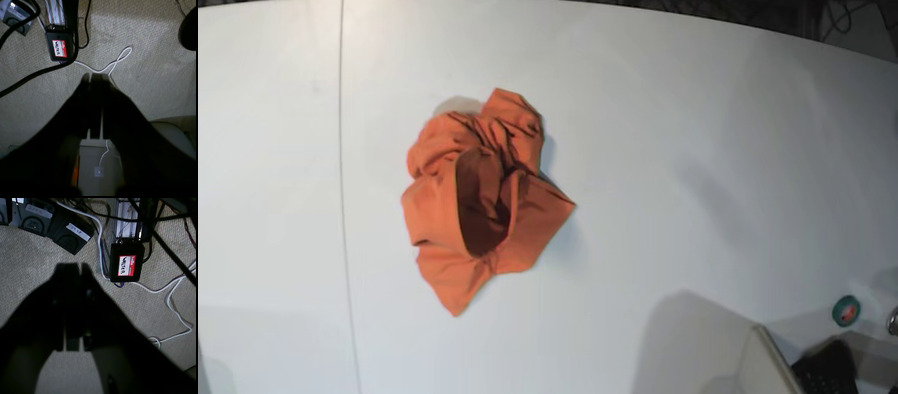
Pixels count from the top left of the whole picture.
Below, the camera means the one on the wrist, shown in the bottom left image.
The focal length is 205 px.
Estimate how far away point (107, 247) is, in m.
0.70
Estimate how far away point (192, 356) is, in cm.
105.7
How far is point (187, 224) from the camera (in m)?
0.69
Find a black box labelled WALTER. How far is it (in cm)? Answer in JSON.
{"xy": [126, 264], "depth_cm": 67.3}
